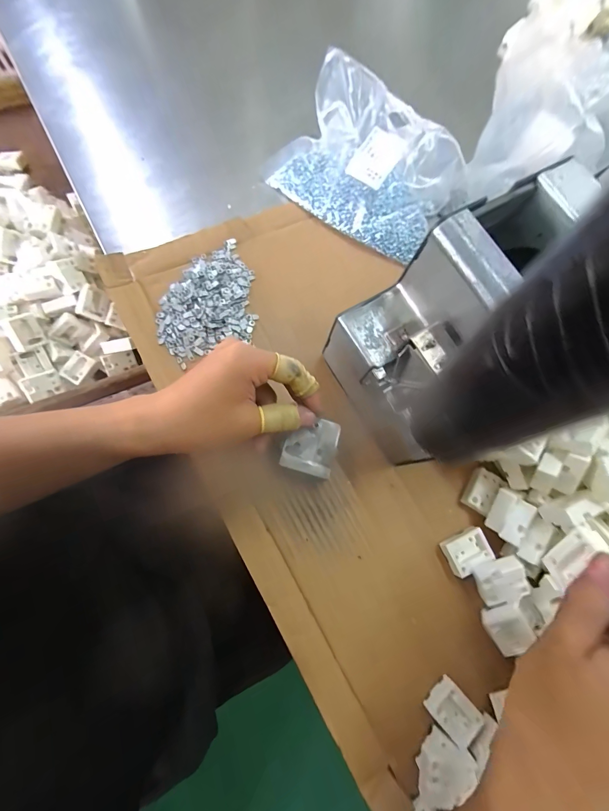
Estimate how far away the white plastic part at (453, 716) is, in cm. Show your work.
Endpoints: (432, 687), (476, 737)
Actual span ≈ 5.1 cm
Apparent span = √((476 - 432)² + (737 - 687)²) = 67 px
Focal length ≈ 330 px
Distance from the camera = focal length × actual span / apparent span = 330 × 5.1 / 67 = 25.1 cm
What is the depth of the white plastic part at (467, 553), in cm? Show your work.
Endpoints: (447, 562), (488, 541)
Actual span ≈ 3.9 cm
Apparent span = √((488 - 447)² + (562 - 541)²) = 46 px
Distance from the camera = focal length × actual span / apparent span = 330 × 3.9 / 46 = 28.0 cm
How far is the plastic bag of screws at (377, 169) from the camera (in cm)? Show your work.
Endpoints: (315, 96), (465, 199)
Actual span ≈ 18.9 cm
Apparent span = √((465 - 315)² + (199 - 96)²) = 182 px
Distance from the camera = focal length × actual span / apparent span = 330 × 18.9 / 182 = 34.3 cm
